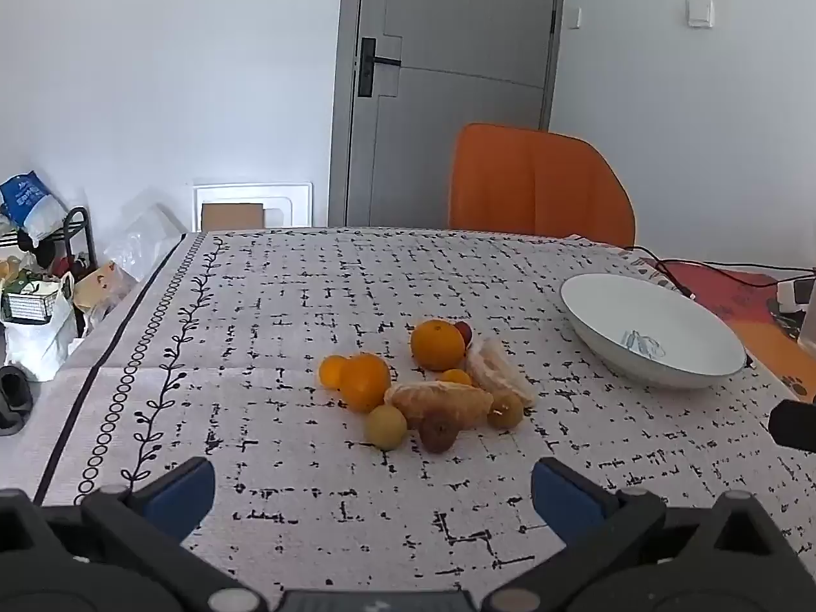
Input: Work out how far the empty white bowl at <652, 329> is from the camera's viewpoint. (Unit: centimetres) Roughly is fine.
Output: 46
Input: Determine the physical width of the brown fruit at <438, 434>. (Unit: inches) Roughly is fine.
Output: 1
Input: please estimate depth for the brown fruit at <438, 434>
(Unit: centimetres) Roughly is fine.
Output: 29
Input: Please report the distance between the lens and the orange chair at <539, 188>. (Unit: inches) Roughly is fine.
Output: 38
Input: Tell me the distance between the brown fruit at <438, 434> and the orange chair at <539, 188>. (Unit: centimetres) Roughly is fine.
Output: 84
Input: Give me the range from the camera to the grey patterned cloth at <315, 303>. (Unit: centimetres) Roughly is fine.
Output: 45
